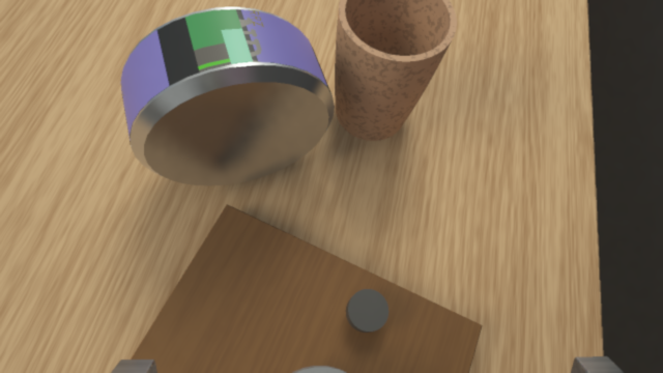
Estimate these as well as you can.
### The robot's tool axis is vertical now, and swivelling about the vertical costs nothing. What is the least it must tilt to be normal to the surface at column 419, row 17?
about 88°

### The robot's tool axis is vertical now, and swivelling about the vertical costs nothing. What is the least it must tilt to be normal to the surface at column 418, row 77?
about 88°

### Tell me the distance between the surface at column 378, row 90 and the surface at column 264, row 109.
about 5.3cm

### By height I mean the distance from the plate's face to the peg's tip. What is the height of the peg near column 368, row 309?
about 1.0cm

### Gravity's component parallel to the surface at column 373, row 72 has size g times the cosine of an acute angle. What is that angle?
about 1°

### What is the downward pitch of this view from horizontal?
about 67°

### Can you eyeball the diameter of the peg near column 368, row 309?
about 1.7cm

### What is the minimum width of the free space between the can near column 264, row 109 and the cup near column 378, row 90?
about 0.9cm

